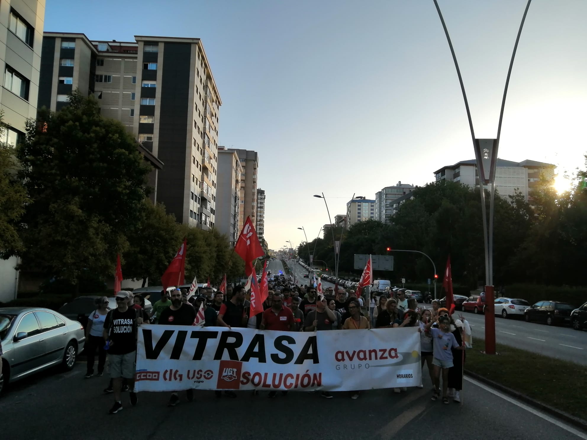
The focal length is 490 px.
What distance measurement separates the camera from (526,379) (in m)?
9.57

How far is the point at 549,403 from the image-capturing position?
7891 millimetres

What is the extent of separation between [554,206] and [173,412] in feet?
132

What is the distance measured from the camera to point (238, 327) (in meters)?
8.35

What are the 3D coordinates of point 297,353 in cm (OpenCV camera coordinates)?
(7, 225, 824)

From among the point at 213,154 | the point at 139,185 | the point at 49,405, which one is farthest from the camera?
the point at 213,154

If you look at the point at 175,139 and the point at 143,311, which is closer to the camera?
the point at 143,311

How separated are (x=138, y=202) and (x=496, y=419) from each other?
61.2 ft

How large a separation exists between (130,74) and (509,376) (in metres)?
61.5

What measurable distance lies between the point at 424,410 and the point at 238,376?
9.82 feet

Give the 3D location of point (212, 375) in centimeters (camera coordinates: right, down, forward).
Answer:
(-131, 252, 791)

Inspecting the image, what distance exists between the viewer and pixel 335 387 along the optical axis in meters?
8.16

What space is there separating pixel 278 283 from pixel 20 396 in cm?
3590

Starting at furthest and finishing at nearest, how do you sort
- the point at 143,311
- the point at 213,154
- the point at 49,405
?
the point at 213,154, the point at 143,311, the point at 49,405

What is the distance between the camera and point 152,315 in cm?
1278

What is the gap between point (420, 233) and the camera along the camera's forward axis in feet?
257

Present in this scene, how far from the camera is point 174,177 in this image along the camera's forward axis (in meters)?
58.8

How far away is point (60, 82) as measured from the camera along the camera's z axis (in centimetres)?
5831

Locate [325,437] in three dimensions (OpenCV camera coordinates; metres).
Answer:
(0.41, 2.73, 6.13)

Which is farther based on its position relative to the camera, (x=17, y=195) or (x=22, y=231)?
(x=22, y=231)

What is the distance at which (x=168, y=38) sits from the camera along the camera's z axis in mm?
60531

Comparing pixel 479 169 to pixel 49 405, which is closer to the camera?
pixel 49 405

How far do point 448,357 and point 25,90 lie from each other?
2549 centimetres
